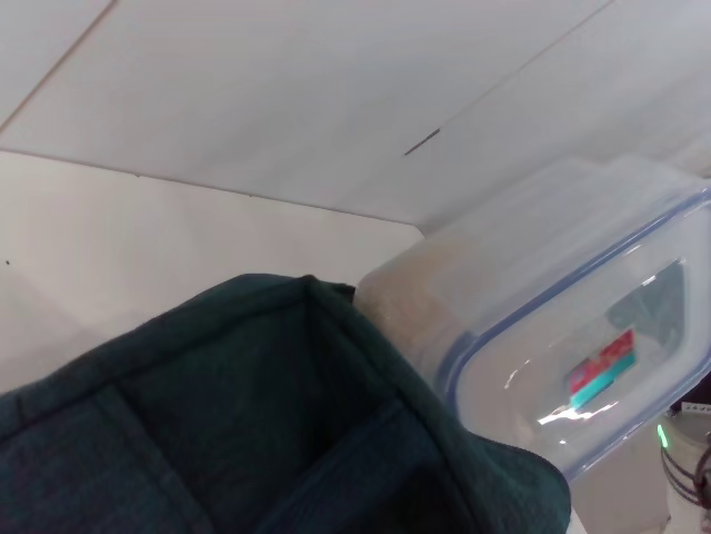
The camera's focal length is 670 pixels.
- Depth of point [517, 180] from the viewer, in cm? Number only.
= 94.7
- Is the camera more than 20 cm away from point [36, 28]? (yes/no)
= yes
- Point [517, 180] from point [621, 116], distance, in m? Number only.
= 0.153
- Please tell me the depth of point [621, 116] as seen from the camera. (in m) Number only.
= 0.888
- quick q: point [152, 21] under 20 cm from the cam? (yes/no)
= no
